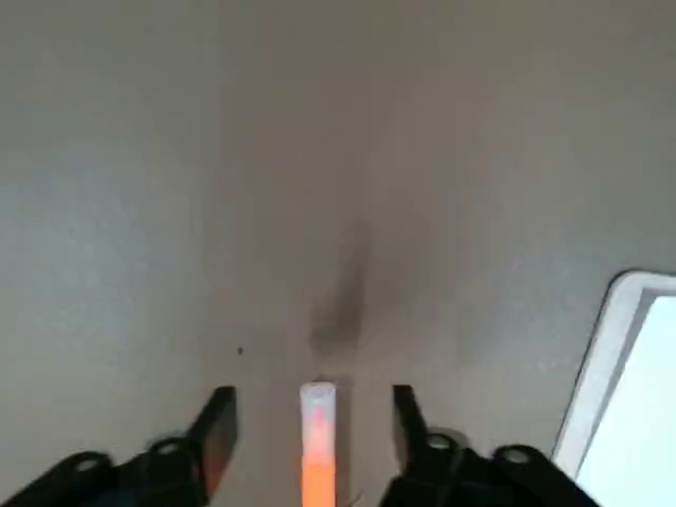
(1) What's the approach distance from the fingertips to the pencil? Reply in plain English.
Solution: The fingertips would draw even with the pencil after a forward move of 1.0 inches.
(2) Report the horizontal and vertical correction that brings the gripper in line with the pencil. Reply in plain English.
Solution: The sideways and vertical offset from the gripper's axis to the pencil is 0.1 inches left and 1.4 inches down.
